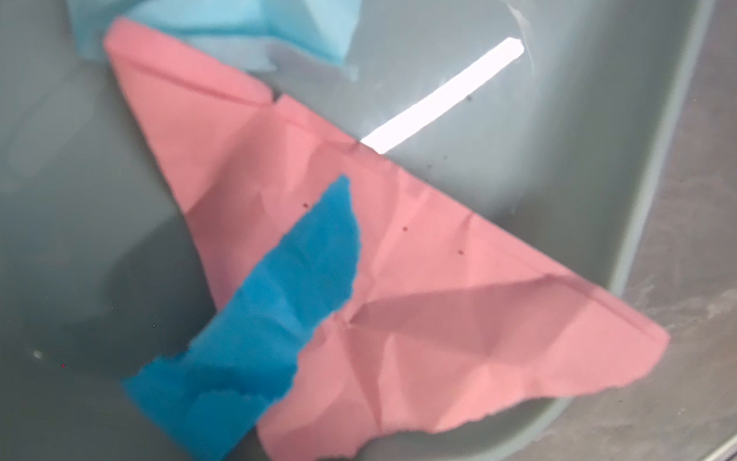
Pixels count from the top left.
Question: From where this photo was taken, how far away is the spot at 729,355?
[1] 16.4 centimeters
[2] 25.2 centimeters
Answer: 1

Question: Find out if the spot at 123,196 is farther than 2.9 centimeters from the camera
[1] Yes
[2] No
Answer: 1

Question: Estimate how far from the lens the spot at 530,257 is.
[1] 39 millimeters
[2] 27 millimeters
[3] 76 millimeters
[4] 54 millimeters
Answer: 3

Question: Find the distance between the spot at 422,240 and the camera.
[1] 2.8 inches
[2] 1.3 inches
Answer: 1

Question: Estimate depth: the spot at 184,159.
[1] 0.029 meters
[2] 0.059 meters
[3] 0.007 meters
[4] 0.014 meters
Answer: 2

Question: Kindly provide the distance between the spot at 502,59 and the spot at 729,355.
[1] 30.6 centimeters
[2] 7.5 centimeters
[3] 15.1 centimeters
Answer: 3

